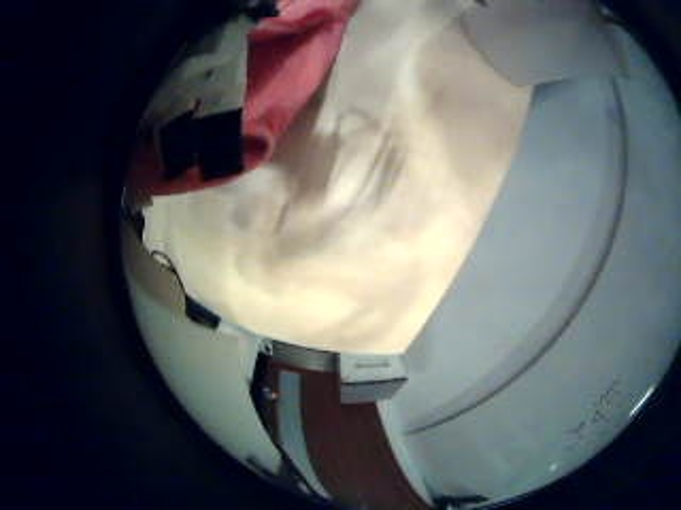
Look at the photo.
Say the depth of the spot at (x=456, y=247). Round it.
approx. 23 cm
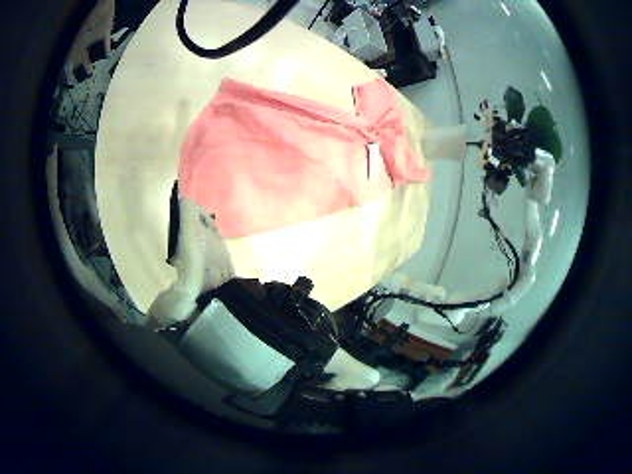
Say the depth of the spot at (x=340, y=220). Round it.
approx. 33 cm
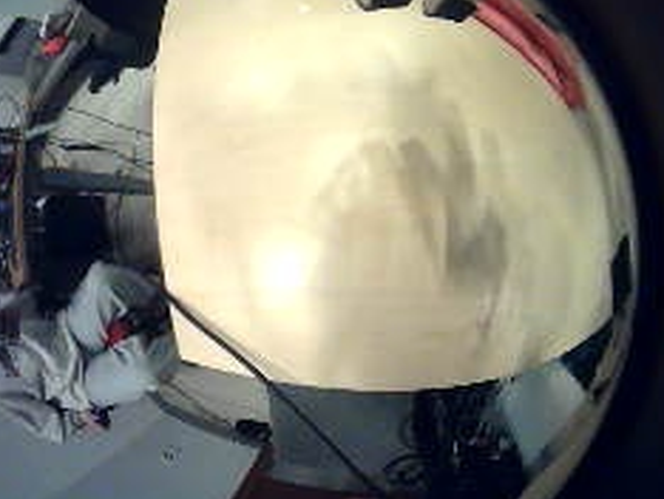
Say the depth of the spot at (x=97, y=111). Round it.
approx. 90 cm
